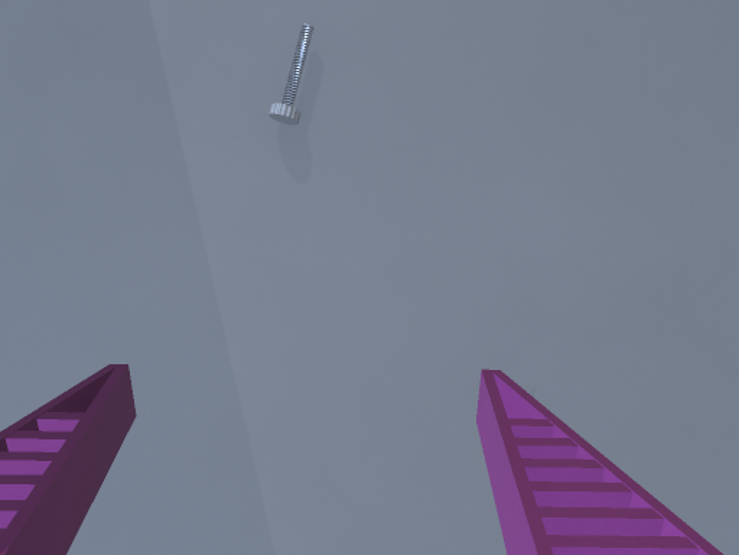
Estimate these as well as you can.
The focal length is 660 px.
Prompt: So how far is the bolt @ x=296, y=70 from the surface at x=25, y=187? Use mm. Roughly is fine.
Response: The actual distance between the bolt @ x=296, y=70 and the surface at x=25, y=187 is close to 70 millimetres.

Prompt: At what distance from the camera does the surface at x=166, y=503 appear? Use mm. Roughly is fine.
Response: The distance from the camera to the surface at x=166, y=503 is 153 millimetres.

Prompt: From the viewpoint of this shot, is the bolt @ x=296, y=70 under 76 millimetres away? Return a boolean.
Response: False

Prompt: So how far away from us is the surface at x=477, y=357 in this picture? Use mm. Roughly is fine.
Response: The distance from the camera to the surface at x=477, y=357 is 155 millimetres.

